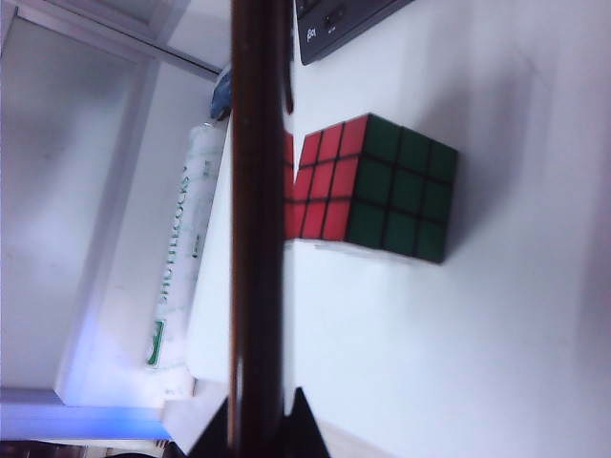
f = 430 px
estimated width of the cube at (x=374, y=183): 7.5 centimeters
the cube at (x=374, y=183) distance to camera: 18.5 centimeters
